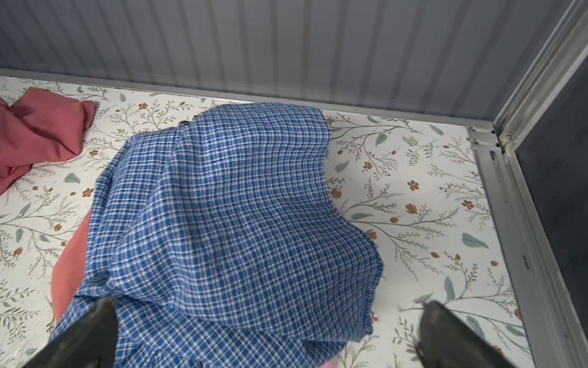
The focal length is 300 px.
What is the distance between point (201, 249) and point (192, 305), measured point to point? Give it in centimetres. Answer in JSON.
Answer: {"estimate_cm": 3.7}
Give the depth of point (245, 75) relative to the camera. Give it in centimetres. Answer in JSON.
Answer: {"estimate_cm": 58.6}
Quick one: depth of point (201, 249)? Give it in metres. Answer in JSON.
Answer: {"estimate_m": 0.210}
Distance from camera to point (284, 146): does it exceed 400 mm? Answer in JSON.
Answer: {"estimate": false}
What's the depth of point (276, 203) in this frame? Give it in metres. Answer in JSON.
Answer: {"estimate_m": 0.265}
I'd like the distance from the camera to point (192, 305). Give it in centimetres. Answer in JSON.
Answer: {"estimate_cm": 21.5}
